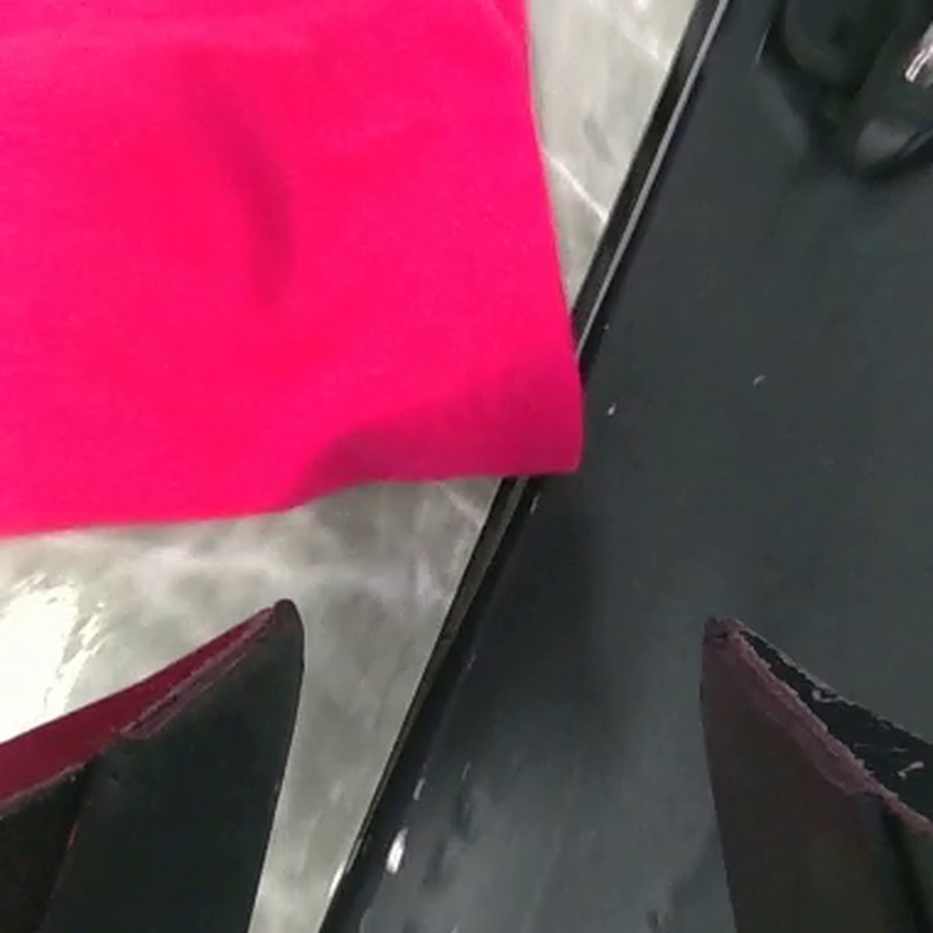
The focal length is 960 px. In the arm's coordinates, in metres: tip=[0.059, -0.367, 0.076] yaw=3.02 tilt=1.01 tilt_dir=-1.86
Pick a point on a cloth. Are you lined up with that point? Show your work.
Cloth: pixel (155, 222)
Going straight down, the gripper lands at: (441, 631)
Offset right in the image ≈ -0.061 m
Offset up in the image ≈ 0.080 m
Image right, in the arm's axes = (cos(yaw), sin(yaw)) = (cos(3.02), sin(3.02)) = (-0.993, 0.121)
Image up, in the arm's axes = (-sin(yaw), cos(yaw)) = (-0.121, -0.993)
Move = offset right × image right + offset up × image up = -0.061 × (-0.993, 0.121) + 0.080 × (-0.121, -0.993) = (0.051, -0.087) m
Target = tip + move = (0.059, -0.367) + (0.051, -0.087) = (0.110, -0.454) m
Distance to move = √(0.051² + (-0.087)²) = 0.101 m
Lined up (within 0.02 m)? 0.101 ≥ 0.02, so no
